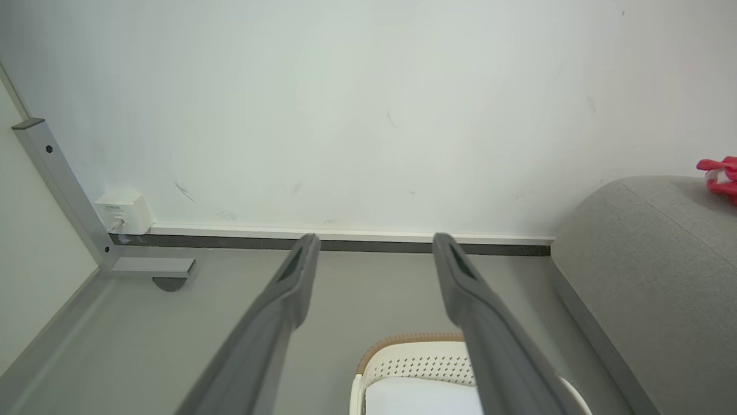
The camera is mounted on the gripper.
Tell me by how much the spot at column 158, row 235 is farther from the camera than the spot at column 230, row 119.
13.6 cm
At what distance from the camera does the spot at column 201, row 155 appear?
61.2 cm
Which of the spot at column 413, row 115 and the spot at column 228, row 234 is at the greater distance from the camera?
the spot at column 228, row 234
